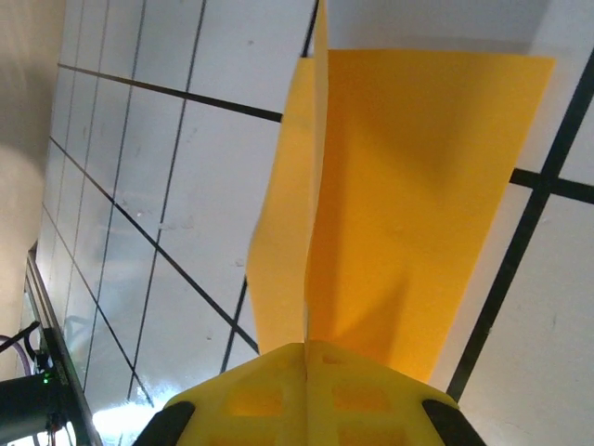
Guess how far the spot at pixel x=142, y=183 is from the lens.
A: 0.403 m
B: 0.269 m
B

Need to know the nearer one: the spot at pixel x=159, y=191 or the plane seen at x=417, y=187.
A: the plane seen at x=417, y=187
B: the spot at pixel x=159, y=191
A

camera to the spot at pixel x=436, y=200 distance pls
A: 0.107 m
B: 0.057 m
A

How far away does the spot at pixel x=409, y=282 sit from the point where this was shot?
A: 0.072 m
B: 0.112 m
B

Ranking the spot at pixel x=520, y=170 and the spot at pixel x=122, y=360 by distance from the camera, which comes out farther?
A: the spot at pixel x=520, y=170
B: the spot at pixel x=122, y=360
B

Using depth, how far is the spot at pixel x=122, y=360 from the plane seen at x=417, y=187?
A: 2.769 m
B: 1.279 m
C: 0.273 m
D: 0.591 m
C

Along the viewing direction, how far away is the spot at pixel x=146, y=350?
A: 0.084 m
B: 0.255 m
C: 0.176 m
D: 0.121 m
B

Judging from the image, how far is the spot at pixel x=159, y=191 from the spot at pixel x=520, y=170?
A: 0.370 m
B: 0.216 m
B

